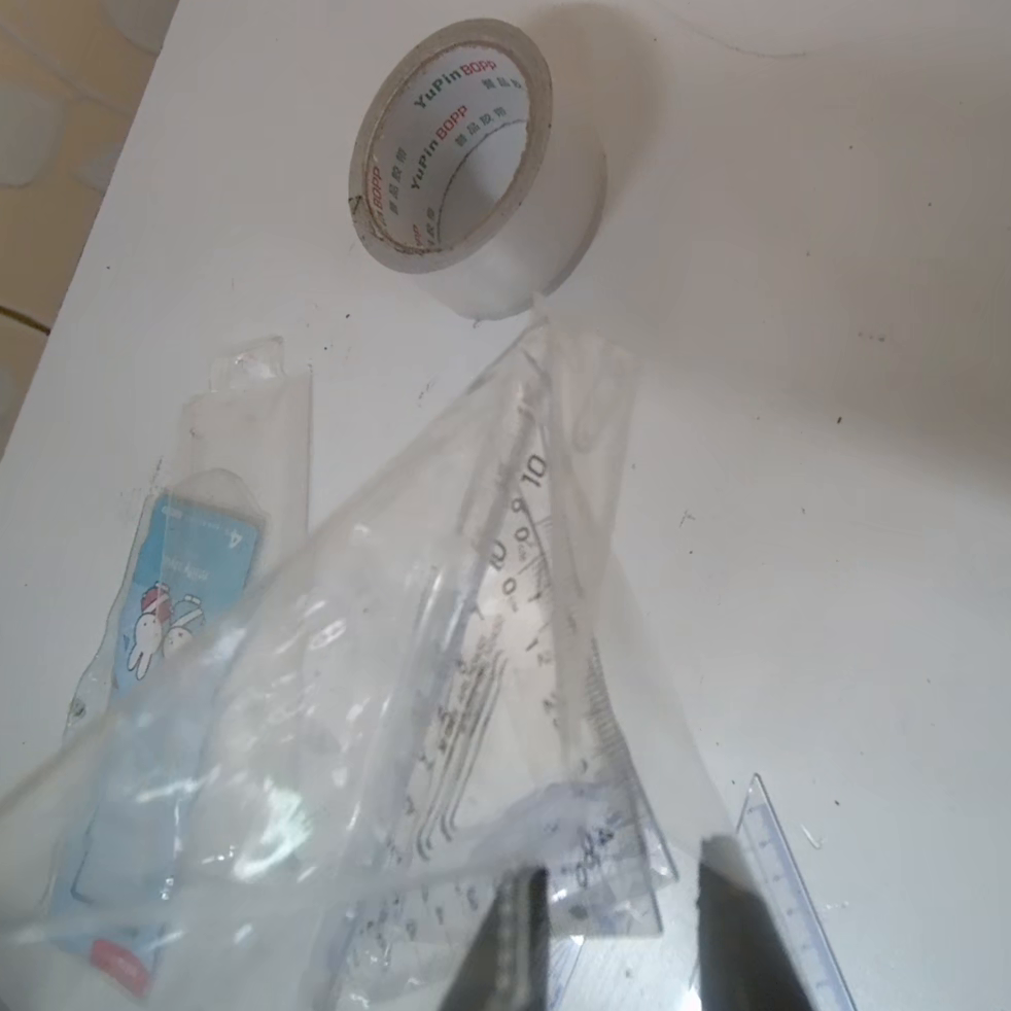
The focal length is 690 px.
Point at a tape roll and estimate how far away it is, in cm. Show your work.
Position in the image: (480, 163)
Edges: (375, 97), (591, 237)
Size in pixels = √((591 − 375)² + (237 − 97)²) = 257 px
Physical size ≈ 10.6 cm
Distance from the camera = focal length × physical size ÷ size in pixels = 690 × 10.6 ÷ 257 = 28.5 cm
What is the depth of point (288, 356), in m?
0.354
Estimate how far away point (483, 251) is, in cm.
25.6
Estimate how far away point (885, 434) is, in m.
0.230
